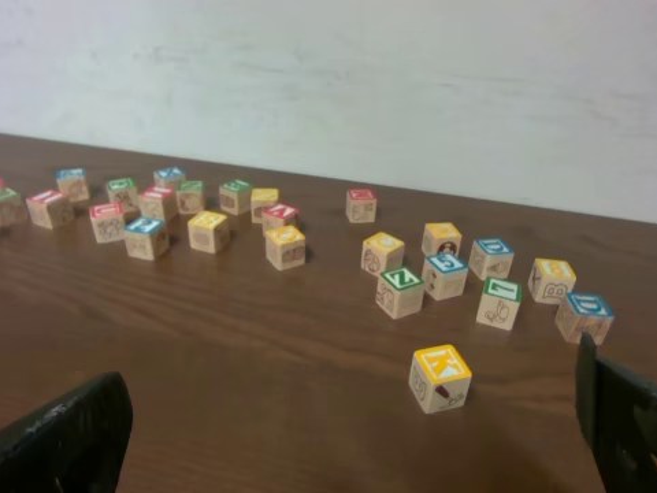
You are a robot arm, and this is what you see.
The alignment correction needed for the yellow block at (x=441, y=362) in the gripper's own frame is 65 mm to the right and 127 mm down.
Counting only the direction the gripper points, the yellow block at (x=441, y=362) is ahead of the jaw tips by 170 mm.
